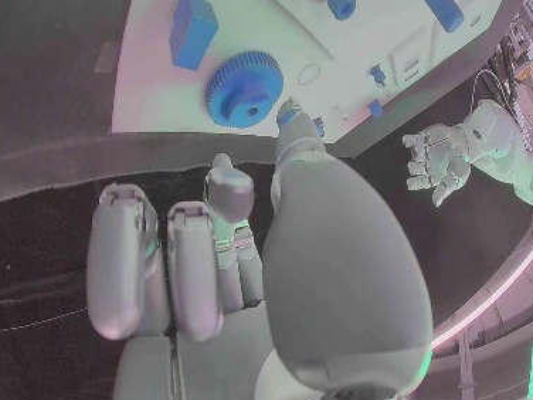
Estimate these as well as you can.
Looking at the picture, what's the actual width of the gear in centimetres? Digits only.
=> 5.8
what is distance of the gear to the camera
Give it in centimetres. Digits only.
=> 12.4
